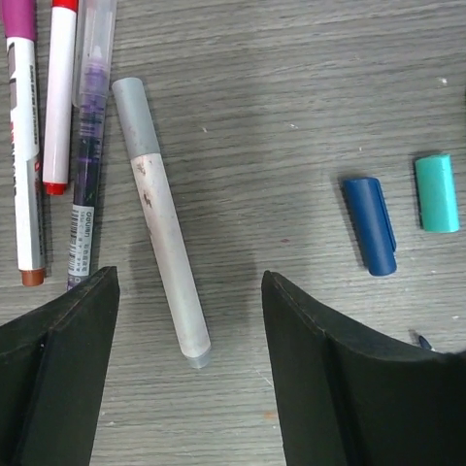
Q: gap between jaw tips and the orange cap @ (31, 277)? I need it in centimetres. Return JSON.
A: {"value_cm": 6.8}
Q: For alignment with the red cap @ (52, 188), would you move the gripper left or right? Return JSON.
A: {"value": "left"}
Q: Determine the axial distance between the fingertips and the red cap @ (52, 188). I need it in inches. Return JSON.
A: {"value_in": 1.2}
